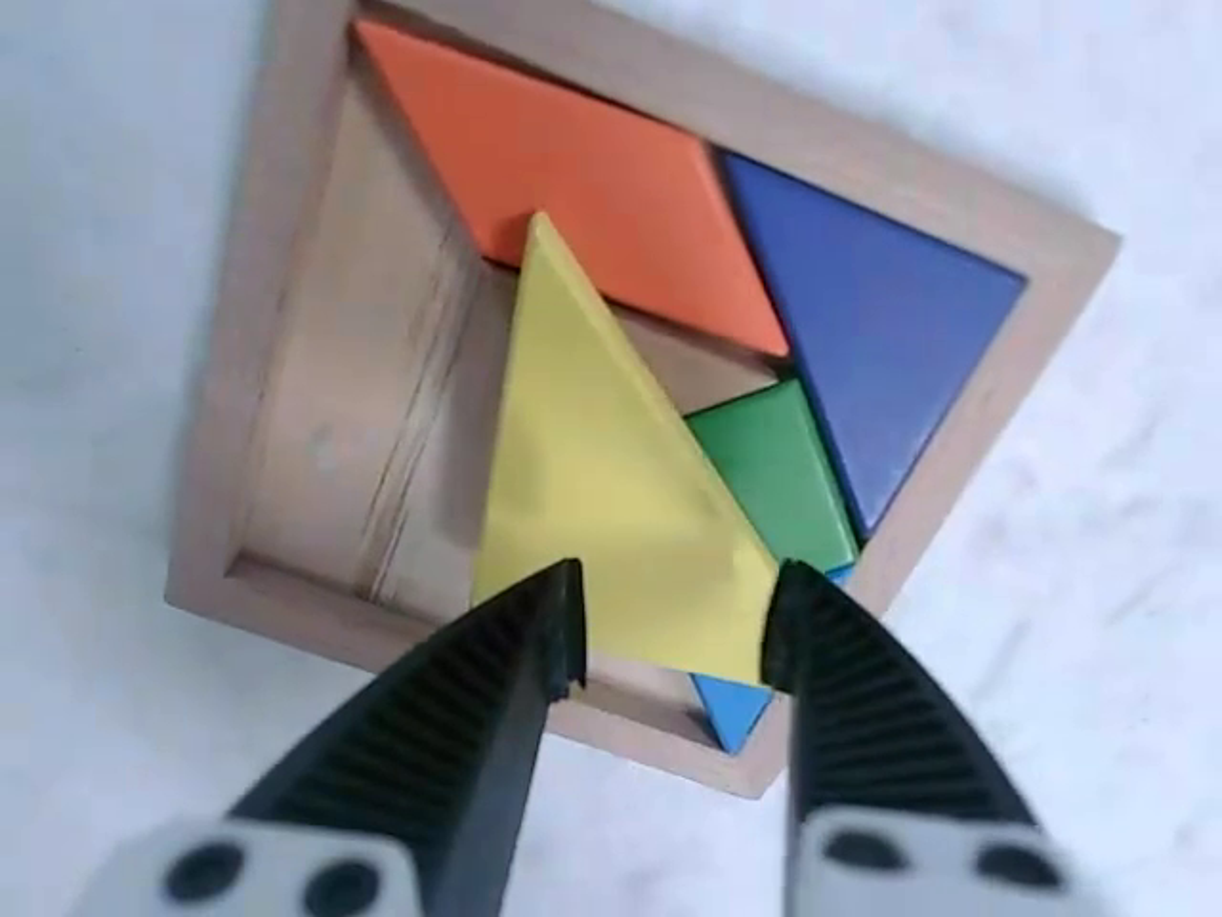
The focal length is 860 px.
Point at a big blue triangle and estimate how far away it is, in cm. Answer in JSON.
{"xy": [879, 327], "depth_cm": 12.9}
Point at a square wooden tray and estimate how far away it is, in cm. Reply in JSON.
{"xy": [287, 287], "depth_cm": 13.6}
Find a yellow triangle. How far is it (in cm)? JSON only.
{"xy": [592, 478], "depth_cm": 13.5}
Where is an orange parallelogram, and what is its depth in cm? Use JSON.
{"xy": [573, 172], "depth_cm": 12.1}
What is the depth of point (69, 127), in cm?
12.7
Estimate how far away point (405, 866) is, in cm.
7.4
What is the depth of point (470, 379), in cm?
14.3
